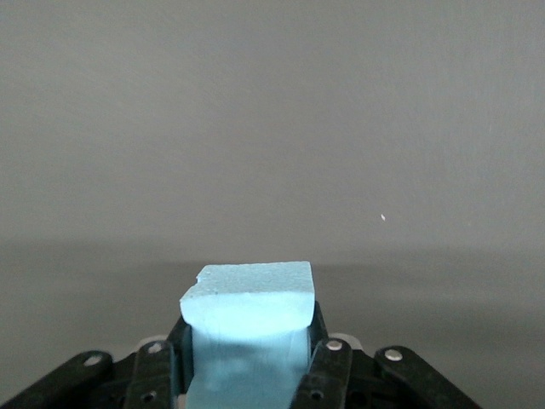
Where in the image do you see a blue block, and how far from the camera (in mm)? (249, 311), 130 mm
